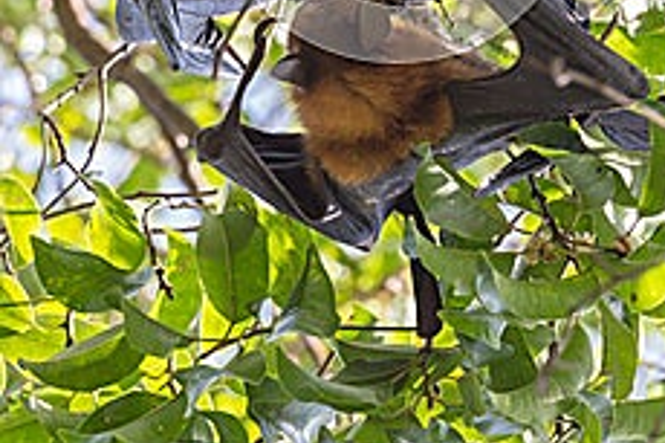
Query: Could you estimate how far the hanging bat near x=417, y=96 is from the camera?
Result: About 55.5 in
